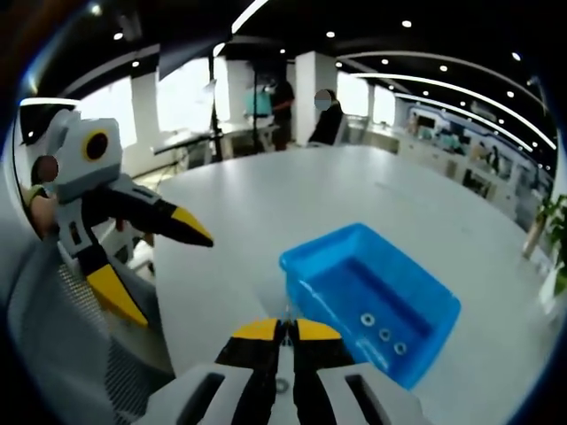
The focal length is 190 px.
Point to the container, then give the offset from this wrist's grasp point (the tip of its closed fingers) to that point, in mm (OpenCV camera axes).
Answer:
(319, 243), offset (33, -43, 77)

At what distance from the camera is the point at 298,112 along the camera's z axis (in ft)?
12.200

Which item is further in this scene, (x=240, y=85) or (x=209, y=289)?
(x=240, y=85)

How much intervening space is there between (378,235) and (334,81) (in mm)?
4521

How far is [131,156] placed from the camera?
280.1 cm

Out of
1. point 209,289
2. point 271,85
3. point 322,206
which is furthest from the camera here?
point 271,85

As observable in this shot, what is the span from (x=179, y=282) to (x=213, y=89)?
79.7cm

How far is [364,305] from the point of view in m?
0.185

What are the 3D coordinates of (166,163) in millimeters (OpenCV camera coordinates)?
(-2595, -1387, 3330)

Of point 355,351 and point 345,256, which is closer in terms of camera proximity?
point 355,351

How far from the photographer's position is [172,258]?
0.248 metres

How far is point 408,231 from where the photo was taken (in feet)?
0.998

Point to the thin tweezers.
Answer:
(285, 312)

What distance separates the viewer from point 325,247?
207 millimetres

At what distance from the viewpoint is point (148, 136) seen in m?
2.806

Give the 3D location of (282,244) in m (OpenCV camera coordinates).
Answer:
(-0.005, 0.026, 0.277)

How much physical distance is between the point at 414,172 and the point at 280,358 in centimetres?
83.5

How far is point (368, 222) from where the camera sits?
327 millimetres

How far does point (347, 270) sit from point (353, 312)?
63 millimetres
